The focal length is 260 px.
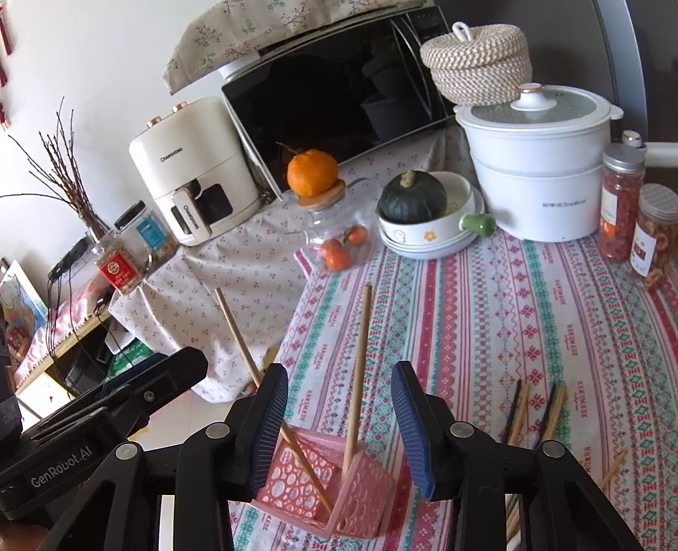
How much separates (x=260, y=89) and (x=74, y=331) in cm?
83.7

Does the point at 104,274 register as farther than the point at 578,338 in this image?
Yes

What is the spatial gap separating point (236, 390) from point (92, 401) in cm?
65.5

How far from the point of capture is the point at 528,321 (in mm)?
313

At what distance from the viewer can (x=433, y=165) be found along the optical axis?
63.8 cm

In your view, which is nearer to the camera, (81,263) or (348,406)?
(348,406)

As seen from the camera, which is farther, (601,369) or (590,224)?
(590,224)

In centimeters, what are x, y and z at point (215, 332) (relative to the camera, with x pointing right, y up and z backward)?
(-31.1, -11.8, -73.4)

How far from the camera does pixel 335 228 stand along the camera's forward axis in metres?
0.52

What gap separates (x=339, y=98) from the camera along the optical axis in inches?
19.70

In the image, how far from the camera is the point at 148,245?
2.086 feet

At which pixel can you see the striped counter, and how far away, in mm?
(487,317), 346 mm

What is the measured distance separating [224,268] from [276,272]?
0.403 ft

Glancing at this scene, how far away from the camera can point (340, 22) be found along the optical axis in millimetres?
413

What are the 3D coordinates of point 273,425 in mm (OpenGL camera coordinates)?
(-21, -44, -90)

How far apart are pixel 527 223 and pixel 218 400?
2.847 feet

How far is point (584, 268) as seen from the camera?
0.32 metres

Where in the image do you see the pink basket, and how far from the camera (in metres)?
[365, 496], 0.198 metres

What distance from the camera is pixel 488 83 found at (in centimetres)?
32.4
